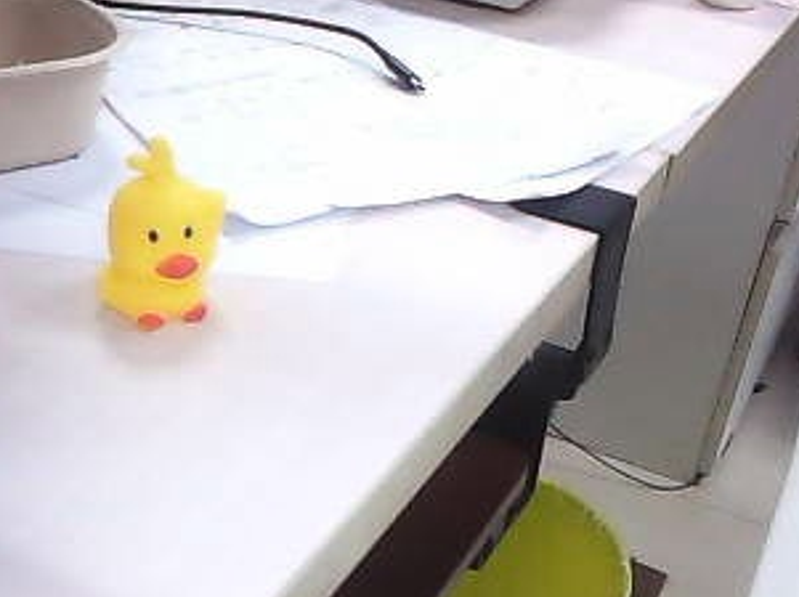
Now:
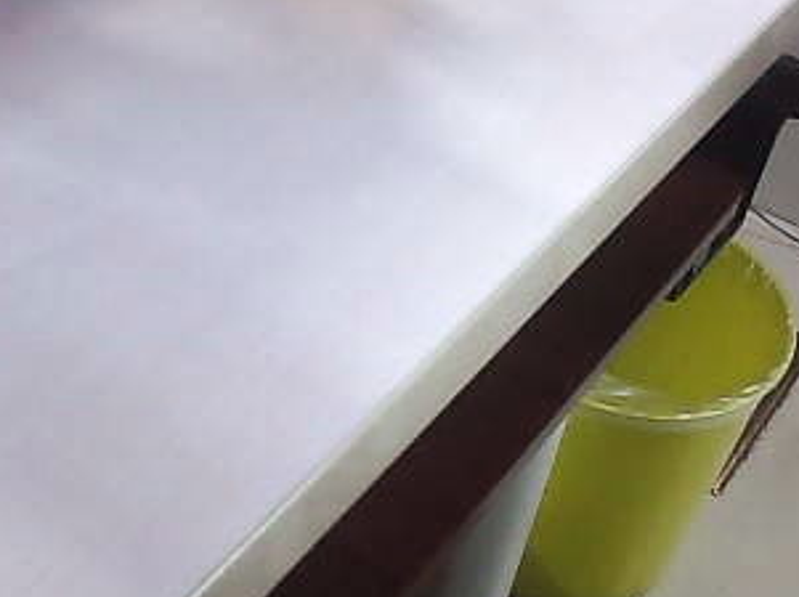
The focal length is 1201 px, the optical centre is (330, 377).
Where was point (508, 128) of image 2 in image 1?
[285, 448]
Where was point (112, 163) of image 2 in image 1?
out of view
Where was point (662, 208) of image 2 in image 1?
[455, 488]
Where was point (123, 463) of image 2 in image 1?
out of view
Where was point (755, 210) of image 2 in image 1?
[593, 454]
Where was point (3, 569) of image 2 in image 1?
out of view
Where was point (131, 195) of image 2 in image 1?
out of view
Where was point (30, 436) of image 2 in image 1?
out of view
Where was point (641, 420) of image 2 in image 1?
out of view
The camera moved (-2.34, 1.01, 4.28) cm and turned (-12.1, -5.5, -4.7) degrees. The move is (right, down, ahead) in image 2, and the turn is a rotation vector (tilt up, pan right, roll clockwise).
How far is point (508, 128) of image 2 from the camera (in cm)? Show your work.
In image 1: (285, 448)
Lens distortion: small
Without the rotation = (285, 448) rotated by (12.1, 5.5, 4.7) degrees = (406, 194)
Shift in x = 406 - 508 = -102 px
Pixels from centre = 406 - 330 = 76 px
Depth = (focal length * move right - pixels from centre * move ahead) / shift = (1201 * (-2.34) - 76 * 4.28) / (-102) = (-2810.34 - 325.28) / (-102) = -3135.62 / (-102) = 30.7 cm
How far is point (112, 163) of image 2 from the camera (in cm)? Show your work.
In image 1: out of view, so can't triangulate
Depth by eye ~ 29.0 cm
